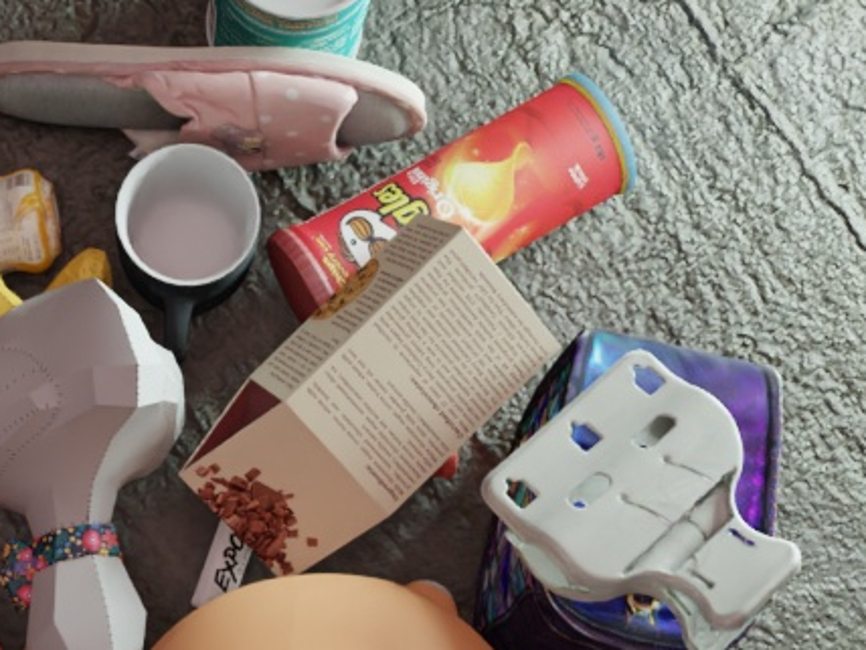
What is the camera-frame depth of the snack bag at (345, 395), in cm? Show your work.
Opposite edges: (230, 534), (502, 272)
True size parallel to the image plane ≈ 21.7 cm
Size in pixels = √((502 − 230)² + (534 − 272)²) = 378 px
Focal length ≈ 1860 px
Depth = focal length × true size ÷ size in pixels = 1860 × 21.7 ÷ 378 = 106.8 cm
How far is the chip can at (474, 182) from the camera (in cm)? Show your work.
Opposite edges: (287, 303), (623, 124)
True size parallel to the image plane ≈ 23.1 cm
Size in pixels = √((623 − 287)² + (303 − 124)²) = 381 px
Depth = focal length × true size ÷ size in pixels = 1860 × 23.1 ÷ 381 = 112.8 cm
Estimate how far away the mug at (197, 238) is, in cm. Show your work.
Opposite edges: (184, 142), (186, 360)
True size parallel to the image plane ≈ 13.1 cm
Size in pixels = √((186 − 184)² + (360 − 142)²) = 218 px
Depth = focal length × true size ÷ size in pixels = 1860 × 13.1 ÷ 218 = 111.8 cm
